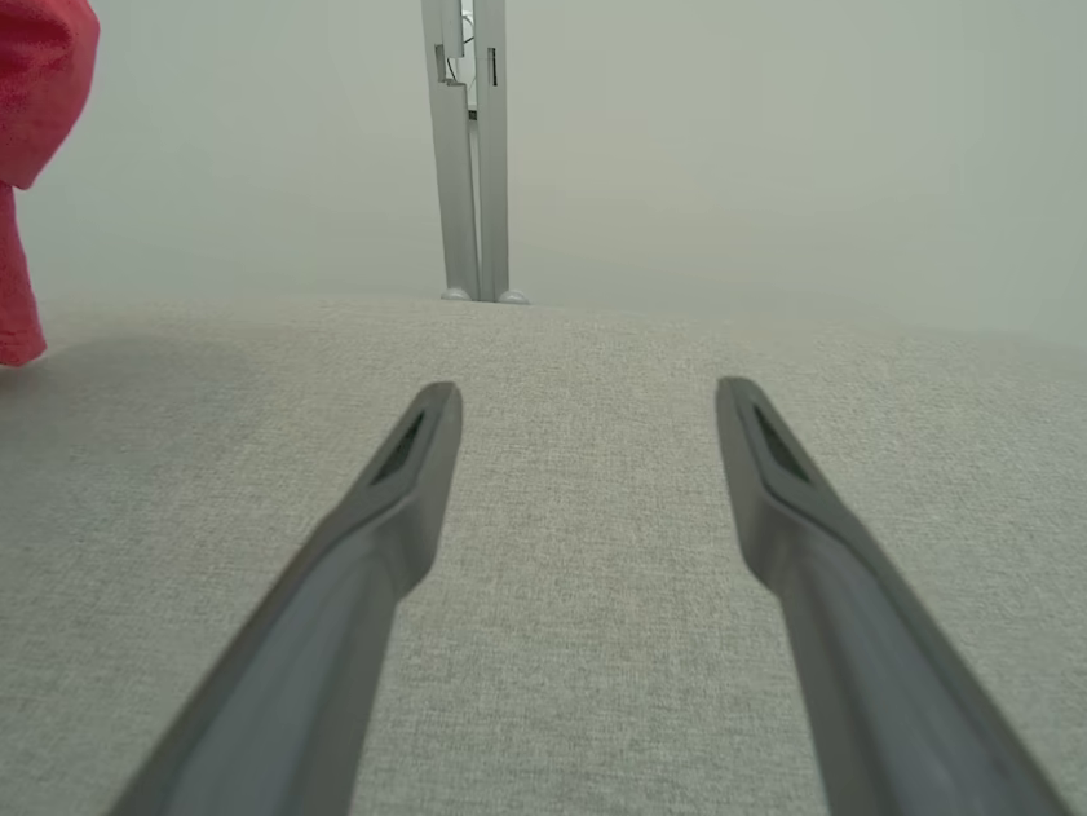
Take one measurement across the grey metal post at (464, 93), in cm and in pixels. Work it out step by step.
True span ≈ 8.1 cm
Endpoints: (428, 95), (507, 91)
Span in pixels = √((507 − 428)² + (95 − 91)²) = 79 px
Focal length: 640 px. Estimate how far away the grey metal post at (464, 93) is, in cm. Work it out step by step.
Distance = focal length × true span ÷ span in pixels = 640 × 8.1 ÷ 79 = 65.6 cm
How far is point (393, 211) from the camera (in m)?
0.713
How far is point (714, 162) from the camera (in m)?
0.653
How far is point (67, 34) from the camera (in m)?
0.221
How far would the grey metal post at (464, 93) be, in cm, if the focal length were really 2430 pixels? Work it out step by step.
Distance = focal length × true span ÷ span in pixels = 2430 × 8.1 ÷ 79 = 249.2 cm
